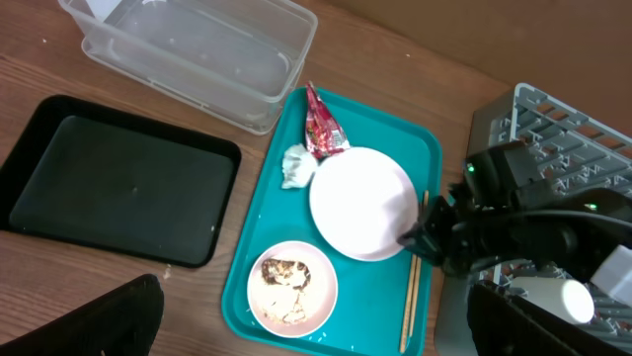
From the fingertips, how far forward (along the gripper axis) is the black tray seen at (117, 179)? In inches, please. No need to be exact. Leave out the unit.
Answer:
13
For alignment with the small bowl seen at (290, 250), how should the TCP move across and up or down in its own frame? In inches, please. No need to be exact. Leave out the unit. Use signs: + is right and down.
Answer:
-1, 9
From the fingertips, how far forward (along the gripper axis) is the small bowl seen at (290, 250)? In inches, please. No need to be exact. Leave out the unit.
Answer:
12
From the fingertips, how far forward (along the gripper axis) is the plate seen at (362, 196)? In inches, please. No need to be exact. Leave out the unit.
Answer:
16
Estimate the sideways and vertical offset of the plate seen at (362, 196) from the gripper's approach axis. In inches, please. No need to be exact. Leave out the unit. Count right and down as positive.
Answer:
3, 7
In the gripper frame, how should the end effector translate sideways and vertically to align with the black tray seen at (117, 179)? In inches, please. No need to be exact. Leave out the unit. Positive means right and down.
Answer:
-11, 5
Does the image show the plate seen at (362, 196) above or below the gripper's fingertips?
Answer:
above
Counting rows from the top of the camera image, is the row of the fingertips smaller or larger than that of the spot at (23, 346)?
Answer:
smaller
